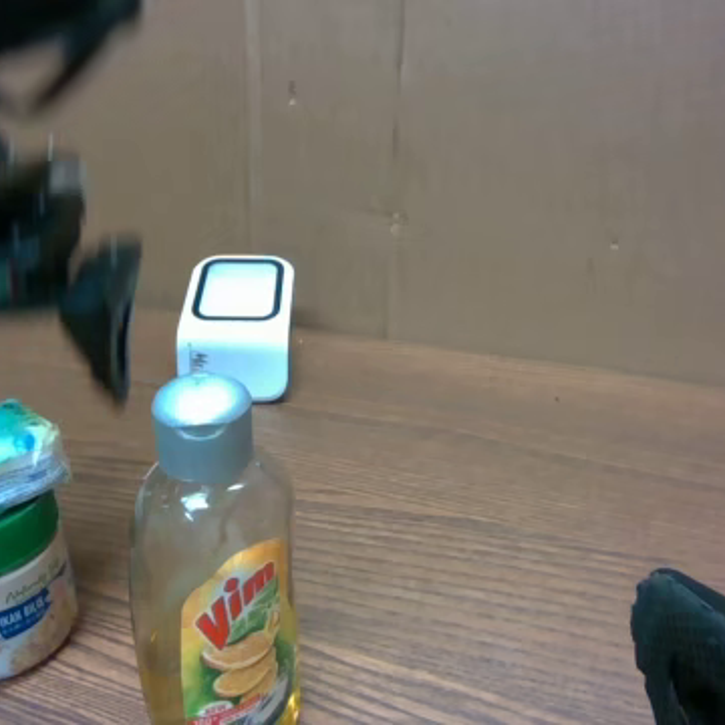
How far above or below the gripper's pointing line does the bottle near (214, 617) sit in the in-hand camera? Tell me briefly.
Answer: Just 0.100 m down.
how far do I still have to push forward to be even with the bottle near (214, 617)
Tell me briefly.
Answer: 0.093 m or so.
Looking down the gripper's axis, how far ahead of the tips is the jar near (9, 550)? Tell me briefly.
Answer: 0.139 m or so.
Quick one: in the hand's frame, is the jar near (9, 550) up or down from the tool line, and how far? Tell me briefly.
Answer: Move the gripper 0.112 m down.
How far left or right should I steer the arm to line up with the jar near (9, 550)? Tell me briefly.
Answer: 0.131 m left, approximately.
